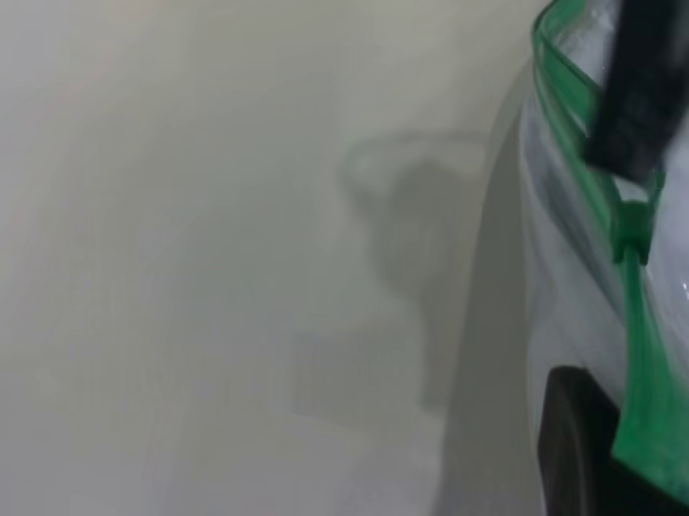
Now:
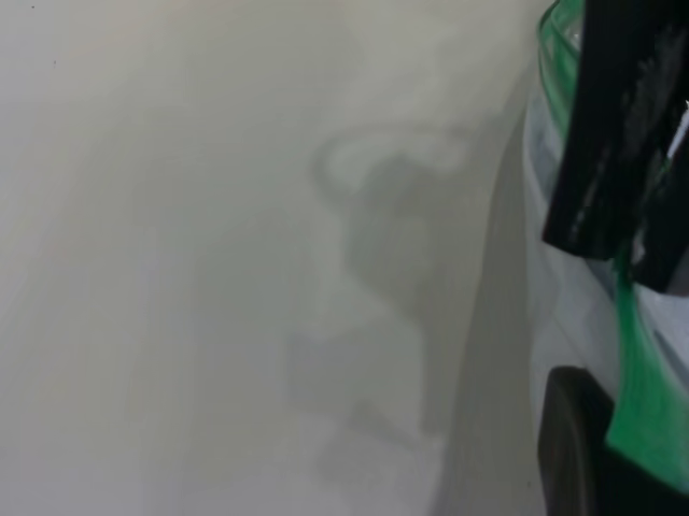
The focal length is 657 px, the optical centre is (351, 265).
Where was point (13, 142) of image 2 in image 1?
[35, 126]
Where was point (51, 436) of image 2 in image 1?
[71, 415]
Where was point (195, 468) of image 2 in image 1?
[214, 448]
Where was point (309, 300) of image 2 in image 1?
[327, 285]
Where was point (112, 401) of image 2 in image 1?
[132, 381]
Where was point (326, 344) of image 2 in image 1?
[344, 329]
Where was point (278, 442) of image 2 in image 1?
[296, 424]
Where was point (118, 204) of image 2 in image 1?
[139, 189]
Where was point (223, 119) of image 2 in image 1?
[242, 106]
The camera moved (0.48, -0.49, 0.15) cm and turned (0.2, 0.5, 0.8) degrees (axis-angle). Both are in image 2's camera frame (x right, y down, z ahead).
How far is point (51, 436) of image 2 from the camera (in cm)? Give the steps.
Same point in image 1: (71, 415)
Lens distortion: small
With the camera's turn undone = (71, 415) rotated by (-0.2, -0.5, -0.8) degrees = (66, 422)
Disparity in x = 66 - 51 = 15 px
Pixels from centre = 66 - 351 = -285 px
Depth = (focal length * move right - pixels from centre * move ahead) / disparity = (657 * 0.48 - (-285) * 0.15) / 15 = (315.36 - (-42.75)) / 15 = 358.11 / 15 = 23.9 cm
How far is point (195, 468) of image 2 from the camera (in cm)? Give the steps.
Same point in image 1: (214, 448)
Lens distortion: small
With the camera's turn undone = (214, 448) rotated by (-0.2, -0.5, -0.8) degrees = (210, 453)
Disparity in x = 210 - 195 = 15 px
Pixels from centre = 210 - 351 = -141 px
Depth = (focal length * move right - pixels from centre * move ahead) / disparity = (657 * 0.48 - (-141) * 0.15) / 15 = (315.36 - (-21.15)) / 15 = 336.51 / 15 = 22.4 cm
